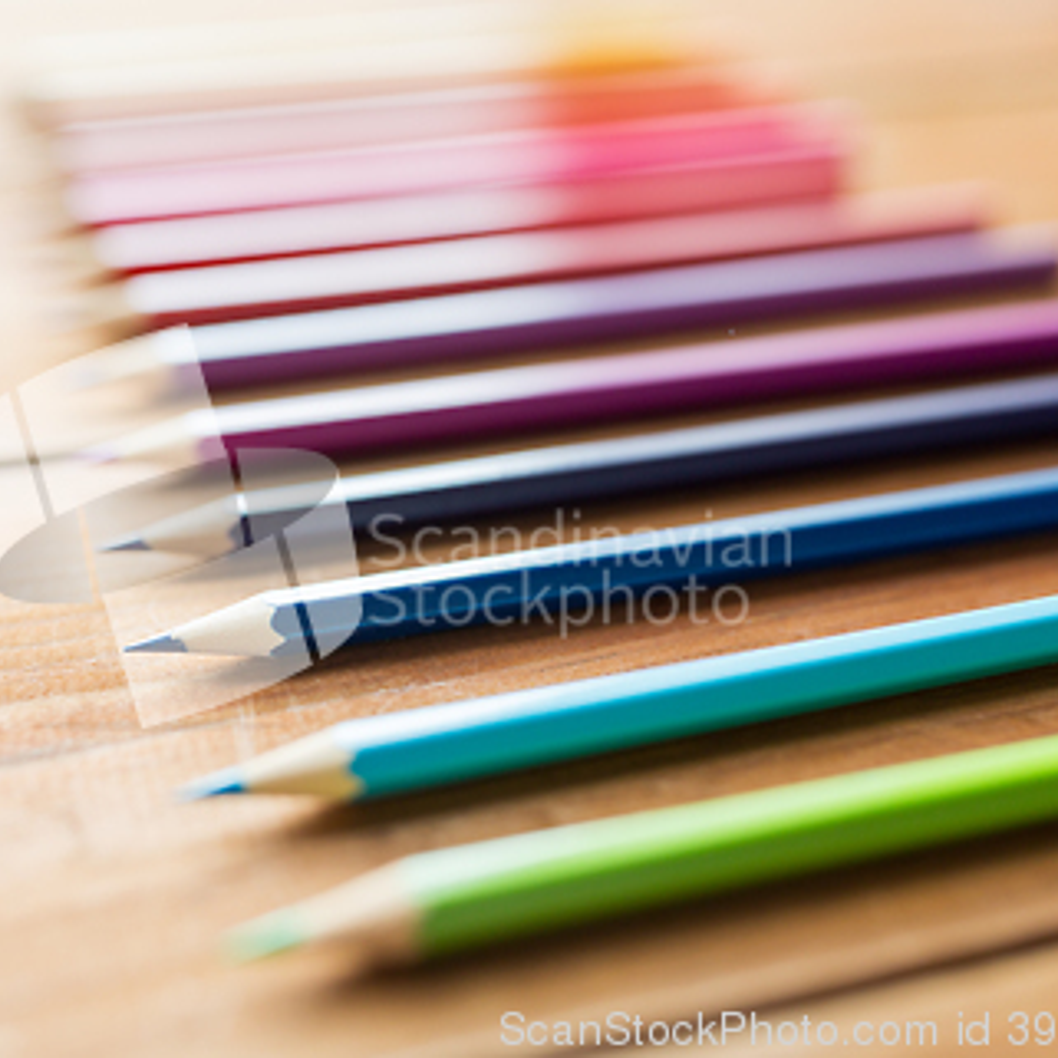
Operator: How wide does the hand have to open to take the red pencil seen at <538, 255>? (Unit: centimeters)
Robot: 0.7
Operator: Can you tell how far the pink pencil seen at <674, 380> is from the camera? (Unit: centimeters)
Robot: 31.3
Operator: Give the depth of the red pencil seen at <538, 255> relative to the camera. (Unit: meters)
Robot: 0.344
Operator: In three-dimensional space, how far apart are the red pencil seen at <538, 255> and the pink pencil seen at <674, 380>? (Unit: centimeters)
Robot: 4.4
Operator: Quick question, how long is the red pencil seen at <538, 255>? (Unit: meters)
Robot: 0.152
